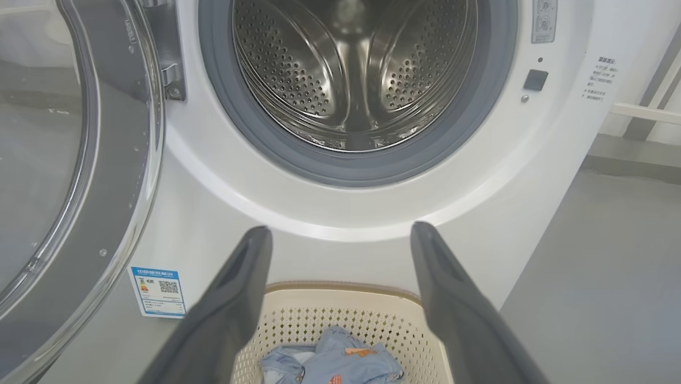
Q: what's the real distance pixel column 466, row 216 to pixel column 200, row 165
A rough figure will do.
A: Approximately 13 inches.
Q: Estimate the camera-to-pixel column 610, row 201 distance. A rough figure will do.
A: Approximately 41 inches.
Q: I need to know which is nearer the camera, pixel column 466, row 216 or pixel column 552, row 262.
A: Pixel column 466, row 216.
